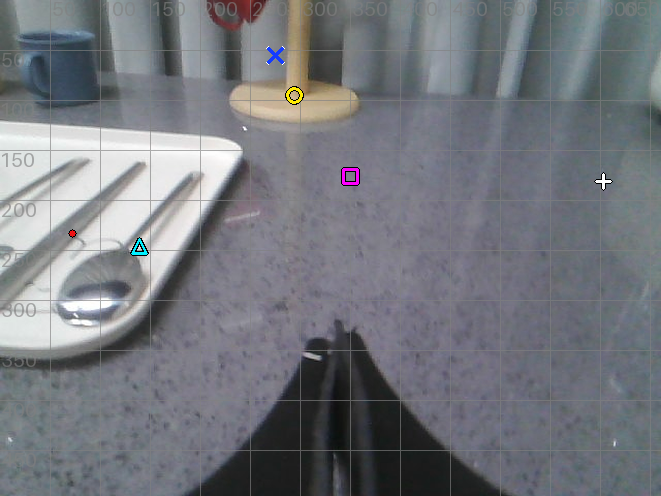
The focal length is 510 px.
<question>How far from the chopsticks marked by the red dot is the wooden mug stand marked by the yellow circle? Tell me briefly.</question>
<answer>33.4 cm or so.</answer>
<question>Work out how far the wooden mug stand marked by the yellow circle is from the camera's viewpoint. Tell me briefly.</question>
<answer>Approximately 57.7 cm.</answer>
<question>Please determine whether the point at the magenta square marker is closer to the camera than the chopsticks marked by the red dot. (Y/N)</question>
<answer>N.</answer>
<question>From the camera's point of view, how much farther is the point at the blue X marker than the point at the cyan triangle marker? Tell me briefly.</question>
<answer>by 38.5 cm</answer>
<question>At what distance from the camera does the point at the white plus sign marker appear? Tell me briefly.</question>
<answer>Around 42.0 cm.</answer>
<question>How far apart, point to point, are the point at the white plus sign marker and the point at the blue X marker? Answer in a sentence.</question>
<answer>My estimate is 44.3 cm.</answer>
